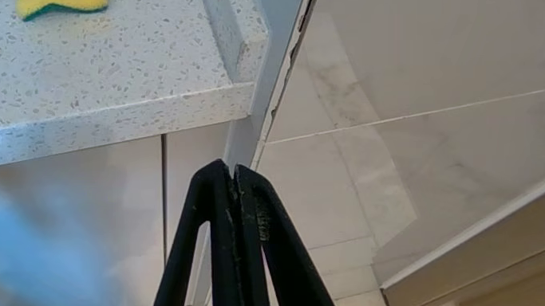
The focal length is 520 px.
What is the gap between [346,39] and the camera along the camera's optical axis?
11.27 inches

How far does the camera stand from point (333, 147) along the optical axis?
407 mm

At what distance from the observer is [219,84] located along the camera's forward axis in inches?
12.04

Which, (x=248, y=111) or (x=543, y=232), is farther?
(x=543, y=232)

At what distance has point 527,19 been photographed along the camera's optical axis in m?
0.325

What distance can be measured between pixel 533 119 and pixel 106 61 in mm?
358

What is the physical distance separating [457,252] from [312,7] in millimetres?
666

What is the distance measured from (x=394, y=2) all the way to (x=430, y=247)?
2.003ft

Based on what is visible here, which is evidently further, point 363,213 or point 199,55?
point 363,213

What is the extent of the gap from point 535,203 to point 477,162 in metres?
0.215

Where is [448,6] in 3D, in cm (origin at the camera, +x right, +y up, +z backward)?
(8.8, 7.4, -29.0)

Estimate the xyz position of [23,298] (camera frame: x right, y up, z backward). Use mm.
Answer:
(-341, -199, -646)

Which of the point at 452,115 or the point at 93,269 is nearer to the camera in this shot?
the point at 452,115

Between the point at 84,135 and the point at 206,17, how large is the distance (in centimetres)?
10.9

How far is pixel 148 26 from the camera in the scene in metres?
0.319

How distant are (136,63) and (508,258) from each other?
2.104 feet

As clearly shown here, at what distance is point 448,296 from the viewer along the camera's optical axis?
871 millimetres

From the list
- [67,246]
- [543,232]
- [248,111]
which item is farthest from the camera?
[543,232]

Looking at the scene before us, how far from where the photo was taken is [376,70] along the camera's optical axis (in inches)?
12.77

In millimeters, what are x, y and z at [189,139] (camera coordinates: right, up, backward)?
(-63, 10, -384)

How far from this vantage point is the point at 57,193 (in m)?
0.406

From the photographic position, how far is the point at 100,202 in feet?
1.469

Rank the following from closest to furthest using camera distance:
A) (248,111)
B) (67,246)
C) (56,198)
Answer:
(248,111) → (56,198) → (67,246)
